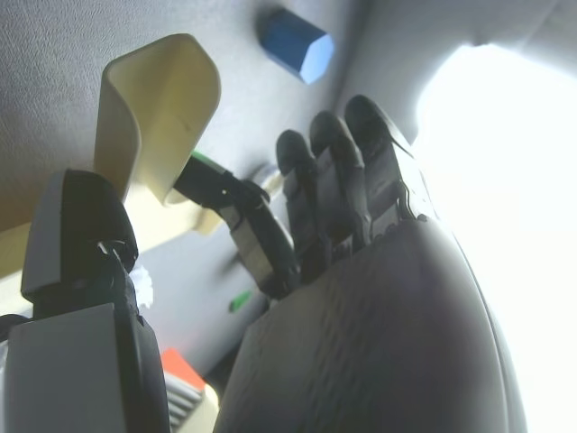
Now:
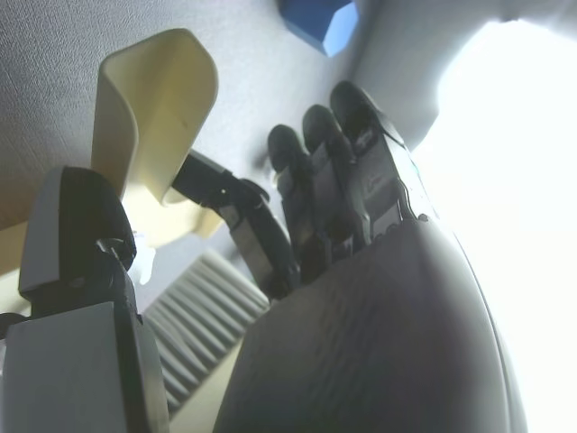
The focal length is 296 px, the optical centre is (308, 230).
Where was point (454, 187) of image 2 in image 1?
[438, 200]
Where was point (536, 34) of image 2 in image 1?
[505, 58]
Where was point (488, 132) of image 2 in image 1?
[466, 148]
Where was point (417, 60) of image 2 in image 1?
[397, 81]
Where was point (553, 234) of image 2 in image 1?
[533, 245]
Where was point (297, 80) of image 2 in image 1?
[282, 103]
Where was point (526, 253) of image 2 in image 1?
[510, 264]
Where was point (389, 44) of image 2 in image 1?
[370, 66]
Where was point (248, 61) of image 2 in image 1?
[231, 89]
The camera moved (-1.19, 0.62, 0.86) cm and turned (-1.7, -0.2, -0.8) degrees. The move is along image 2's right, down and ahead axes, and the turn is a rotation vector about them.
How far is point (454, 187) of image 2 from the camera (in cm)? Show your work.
Same point in image 1: (438, 200)
Lens distortion: small
Without the rotation = (438, 200) rotated by (1.7, 0.2, 0.8) degrees = (440, 193)
Parallax in x = 440 - 454 = -14 px
Pixels from centre = 440 - 308 = 132 px
Depth = (focal length * move right - pixels from centre * move ahead) / parallax = (296 * (-1.19) - 132 * 0.86) / (-14) = (-352.24 - 113.52) / (-14) = -465.76 / (-14) = 33.3 cm
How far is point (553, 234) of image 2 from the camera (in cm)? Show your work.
Same point in image 1: (533, 245)
Lens distortion: small
Without the rotation = (533, 245) rotated by (1.7, 0.2, 0.8) degrees = (534, 239)
Parallax in x = 534 - 553 = -19 px
Pixels from centre = 534 - 308 = 226 px
Depth = (focal length * move right - pixels from centre * move ahead) / parallax = (296 * (-1.19) - 226 * 0.86) / (-19) = (-352.24 - 194.36) / (-19) = -546.6 / (-19) = 28.8 cm
